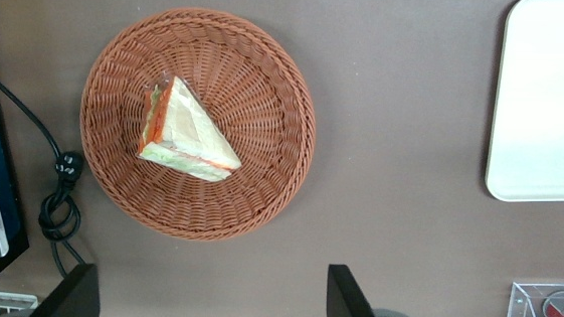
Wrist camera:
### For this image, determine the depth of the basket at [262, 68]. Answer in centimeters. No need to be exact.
49

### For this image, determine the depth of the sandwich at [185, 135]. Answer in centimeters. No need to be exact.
43

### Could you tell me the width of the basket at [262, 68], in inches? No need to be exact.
11

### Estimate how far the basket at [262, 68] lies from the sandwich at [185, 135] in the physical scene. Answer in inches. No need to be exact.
5

